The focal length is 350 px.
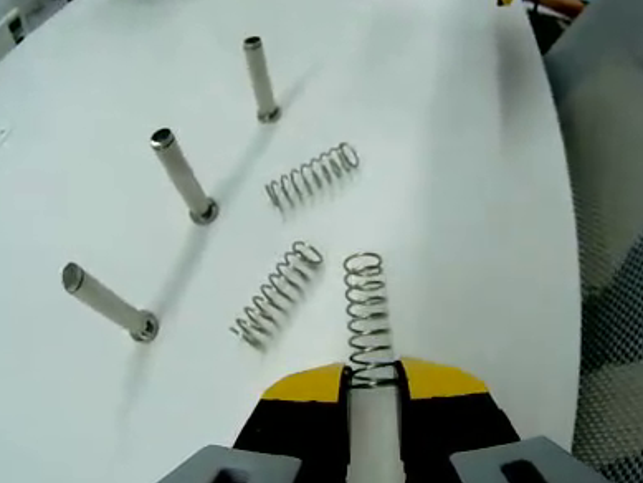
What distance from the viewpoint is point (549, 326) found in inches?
5.36

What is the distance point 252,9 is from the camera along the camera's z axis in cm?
34.1

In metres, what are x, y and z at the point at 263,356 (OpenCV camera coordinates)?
(-0.026, 0.051, 0.149)

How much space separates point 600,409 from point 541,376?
2.41 inches

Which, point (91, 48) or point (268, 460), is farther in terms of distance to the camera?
point (91, 48)

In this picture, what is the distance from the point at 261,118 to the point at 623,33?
286 millimetres

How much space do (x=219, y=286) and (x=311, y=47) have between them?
0.222m

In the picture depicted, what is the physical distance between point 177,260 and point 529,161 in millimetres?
215

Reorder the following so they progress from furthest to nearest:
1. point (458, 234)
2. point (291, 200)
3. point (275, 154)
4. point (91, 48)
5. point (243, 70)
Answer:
point (91, 48) → point (243, 70) → point (275, 154) → point (291, 200) → point (458, 234)

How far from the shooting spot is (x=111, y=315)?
0.432 ft

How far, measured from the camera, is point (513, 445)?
0.058m

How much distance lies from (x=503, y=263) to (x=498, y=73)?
0.571 feet

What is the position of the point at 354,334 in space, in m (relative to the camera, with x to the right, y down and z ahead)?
(0.014, 0.041, 0.150)

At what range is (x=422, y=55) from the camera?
0.252m

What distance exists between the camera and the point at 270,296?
0.164 metres

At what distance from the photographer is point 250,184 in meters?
0.200

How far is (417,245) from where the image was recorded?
0.167 metres

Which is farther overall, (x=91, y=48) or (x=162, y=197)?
(x=91, y=48)

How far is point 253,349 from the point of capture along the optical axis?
0.151 m

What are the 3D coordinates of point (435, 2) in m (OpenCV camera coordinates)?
(0.122, -0.267, 0.311)

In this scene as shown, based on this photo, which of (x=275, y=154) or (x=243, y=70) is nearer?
(x=275, y=154)

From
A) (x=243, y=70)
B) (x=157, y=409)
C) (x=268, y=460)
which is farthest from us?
(x=243, y=70)

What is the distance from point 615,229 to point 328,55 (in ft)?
0.843
